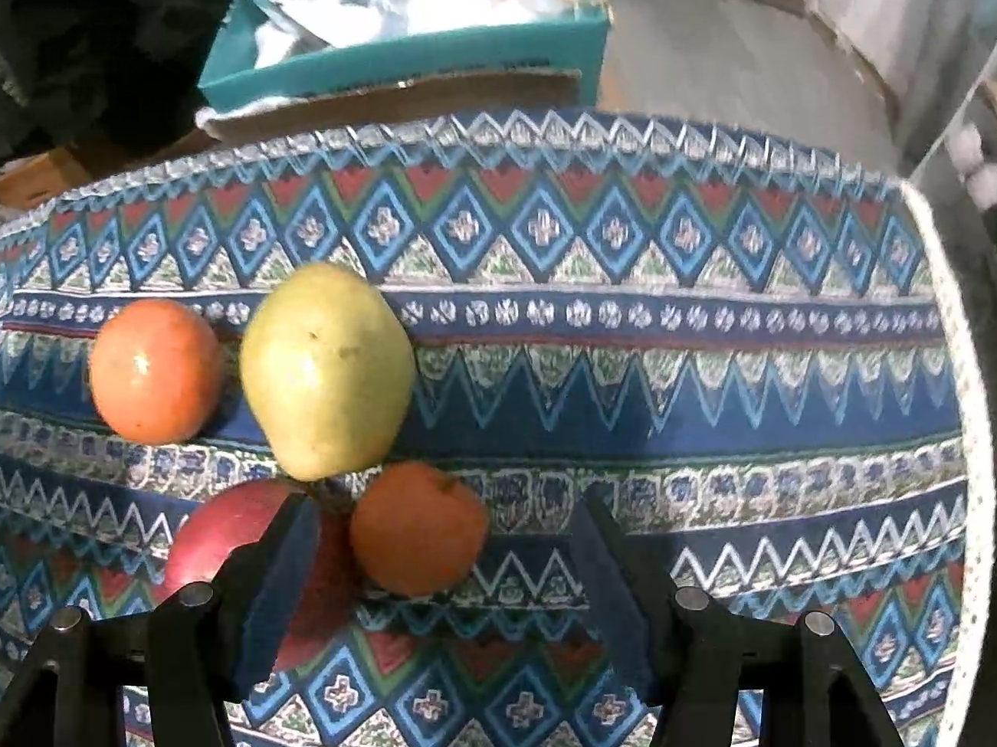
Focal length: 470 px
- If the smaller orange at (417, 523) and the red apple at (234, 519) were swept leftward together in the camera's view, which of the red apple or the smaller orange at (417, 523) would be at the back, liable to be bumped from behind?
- the smaller orange
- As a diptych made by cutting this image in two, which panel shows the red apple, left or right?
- left
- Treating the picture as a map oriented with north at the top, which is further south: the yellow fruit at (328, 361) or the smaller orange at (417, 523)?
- the smaller orange
